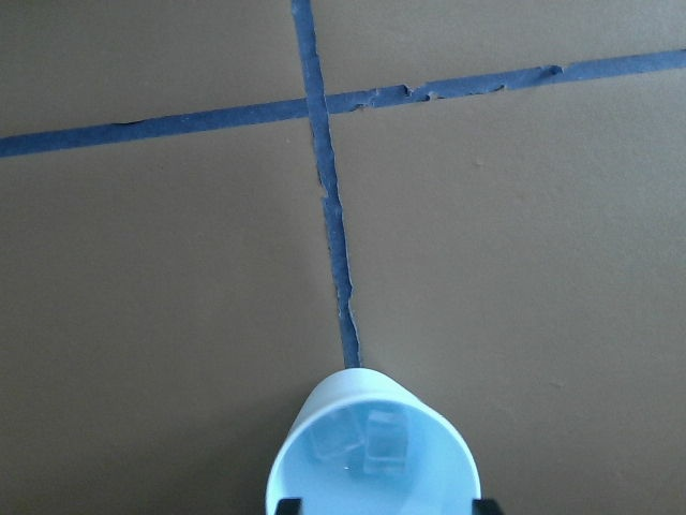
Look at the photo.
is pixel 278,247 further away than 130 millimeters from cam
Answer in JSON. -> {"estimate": true}
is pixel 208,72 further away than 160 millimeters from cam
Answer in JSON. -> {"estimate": true}
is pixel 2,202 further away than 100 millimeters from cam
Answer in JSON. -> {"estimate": true}
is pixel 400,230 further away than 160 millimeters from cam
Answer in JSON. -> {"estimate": true}
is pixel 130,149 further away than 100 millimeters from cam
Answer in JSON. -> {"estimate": true}
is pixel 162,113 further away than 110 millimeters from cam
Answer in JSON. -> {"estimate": true}
